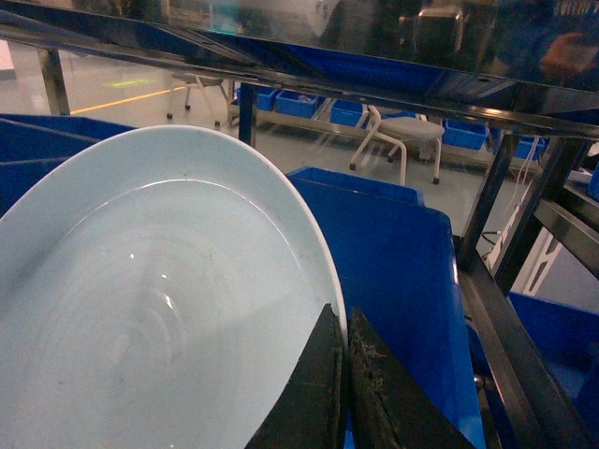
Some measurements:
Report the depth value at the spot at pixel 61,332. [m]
0.149 m.
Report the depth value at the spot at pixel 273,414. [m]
0.065 m.
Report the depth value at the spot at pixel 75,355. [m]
0.142 m.
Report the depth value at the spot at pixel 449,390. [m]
0.280 m.
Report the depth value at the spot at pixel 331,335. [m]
0.084 m.
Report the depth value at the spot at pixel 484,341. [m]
0.688 m.
